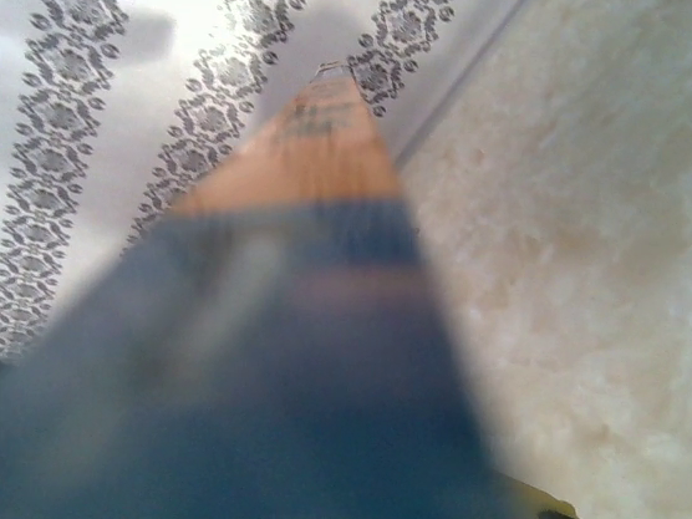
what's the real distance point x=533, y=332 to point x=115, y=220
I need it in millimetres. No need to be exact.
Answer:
It's about 503 mm.
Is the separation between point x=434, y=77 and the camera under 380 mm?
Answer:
no
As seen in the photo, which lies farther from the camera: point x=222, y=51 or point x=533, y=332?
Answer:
Point x=222, y=51 is further away.
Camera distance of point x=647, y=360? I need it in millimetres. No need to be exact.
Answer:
About 282 mm from the camera.
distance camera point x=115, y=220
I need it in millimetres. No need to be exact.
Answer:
Close to 608 mm.
